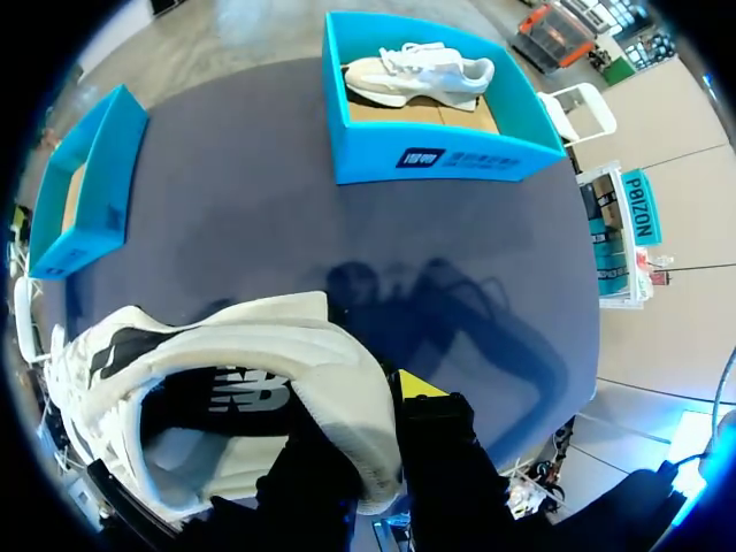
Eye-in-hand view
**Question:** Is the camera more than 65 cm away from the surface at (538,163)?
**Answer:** nope

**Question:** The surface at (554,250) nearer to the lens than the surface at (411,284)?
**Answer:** nope

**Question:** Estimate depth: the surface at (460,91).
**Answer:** ~32.8 cm

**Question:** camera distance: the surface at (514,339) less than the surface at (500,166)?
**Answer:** nope

